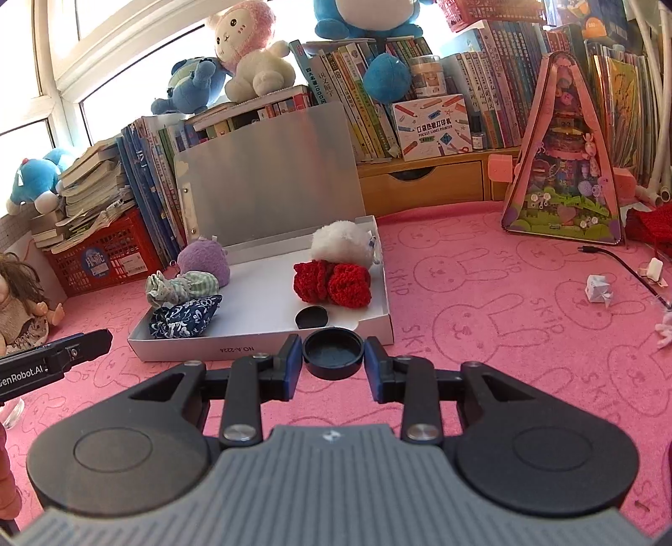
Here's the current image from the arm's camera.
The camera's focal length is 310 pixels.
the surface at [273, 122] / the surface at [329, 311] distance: 31.4 centimetres
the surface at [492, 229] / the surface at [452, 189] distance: 10.1 centimetres
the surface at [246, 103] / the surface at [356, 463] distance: 52.0 centimetres
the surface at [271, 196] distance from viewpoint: 48.4 centimetres
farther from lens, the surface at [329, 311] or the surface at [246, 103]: The surface at [246, 103]
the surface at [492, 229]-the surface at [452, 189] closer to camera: The surface at [492, 229]
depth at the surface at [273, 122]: 45.1 centimetres
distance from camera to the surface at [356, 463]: 4.8 centimetres
